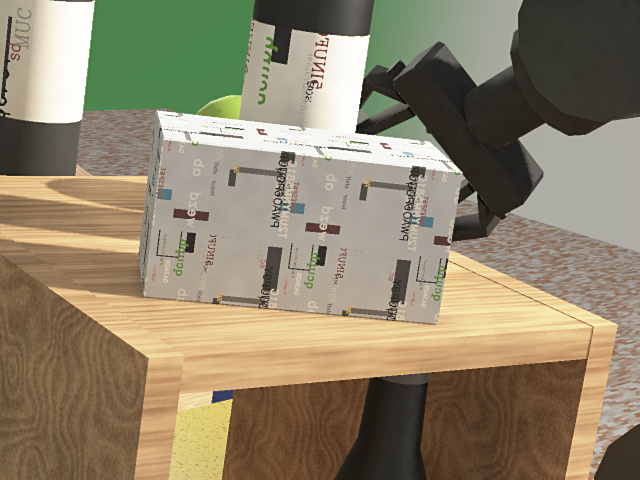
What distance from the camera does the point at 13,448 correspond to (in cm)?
72.8

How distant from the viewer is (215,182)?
27.29 inches

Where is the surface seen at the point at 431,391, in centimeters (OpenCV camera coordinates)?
(6.1, 8.2, 86.2)

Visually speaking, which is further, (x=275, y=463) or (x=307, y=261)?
(x=275, y=463)

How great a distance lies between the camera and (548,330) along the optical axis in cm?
74.4

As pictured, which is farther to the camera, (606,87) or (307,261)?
(606,87)

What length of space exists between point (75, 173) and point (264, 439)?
207mm

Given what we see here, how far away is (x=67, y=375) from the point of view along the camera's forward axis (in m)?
0.681

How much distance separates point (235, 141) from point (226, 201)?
1.07 inches

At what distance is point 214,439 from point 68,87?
0.413 metres

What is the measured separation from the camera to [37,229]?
0.791 metres

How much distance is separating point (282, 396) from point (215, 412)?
0.381 meters

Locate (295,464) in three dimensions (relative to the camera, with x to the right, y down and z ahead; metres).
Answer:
(-0.015, 0.137, 0.972)

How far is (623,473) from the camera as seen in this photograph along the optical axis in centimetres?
101.4

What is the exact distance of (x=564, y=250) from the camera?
5.410 meters

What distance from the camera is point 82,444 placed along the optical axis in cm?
67.1

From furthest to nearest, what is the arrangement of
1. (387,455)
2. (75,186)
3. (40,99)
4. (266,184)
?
1. (40,99)
2. (75,186)
3. (387,455)
4. (266,184)
